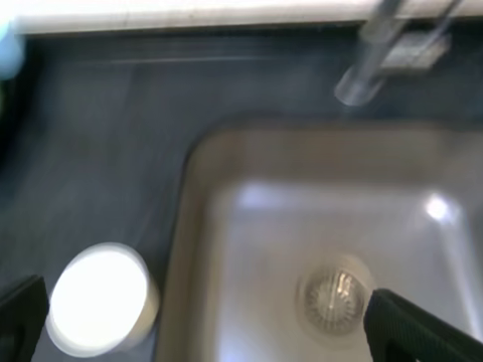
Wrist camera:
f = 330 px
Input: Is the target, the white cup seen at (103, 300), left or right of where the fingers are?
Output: left
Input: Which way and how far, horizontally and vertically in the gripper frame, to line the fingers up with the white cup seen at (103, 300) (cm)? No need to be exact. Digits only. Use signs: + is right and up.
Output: -9, -13
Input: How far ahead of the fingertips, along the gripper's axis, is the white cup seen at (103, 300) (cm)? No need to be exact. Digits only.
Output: 12
